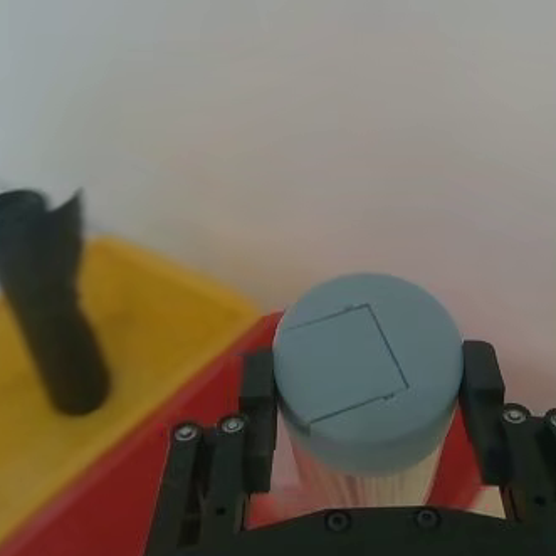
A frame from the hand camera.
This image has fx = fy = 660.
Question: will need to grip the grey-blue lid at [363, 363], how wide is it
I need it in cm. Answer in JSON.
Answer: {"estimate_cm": 4.5}

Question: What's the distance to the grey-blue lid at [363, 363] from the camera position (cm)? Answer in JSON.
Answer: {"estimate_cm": 16.1}

